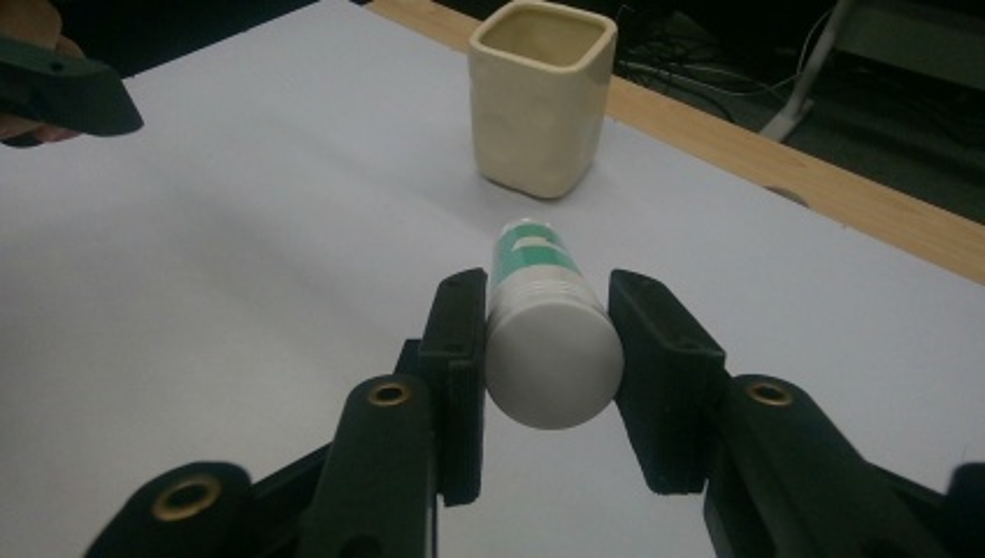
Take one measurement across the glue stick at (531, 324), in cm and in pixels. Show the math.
Actual span ~ 2.1 cm
Edges: (489, 324), (609, 324)
Apparent span = 609 - 489 = 120 px
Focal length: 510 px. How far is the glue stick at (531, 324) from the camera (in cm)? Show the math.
Depth = focal length * actual span / apparent span = 510 * 2.1 / 120 = 8.9 cm
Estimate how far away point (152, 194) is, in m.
0.385
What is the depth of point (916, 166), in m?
1.447
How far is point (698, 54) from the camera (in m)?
1.894
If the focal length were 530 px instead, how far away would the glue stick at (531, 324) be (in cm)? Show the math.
Depth = focal length * actual span / apparent span = 530 * 2.1 / 120 = 9.3 cm
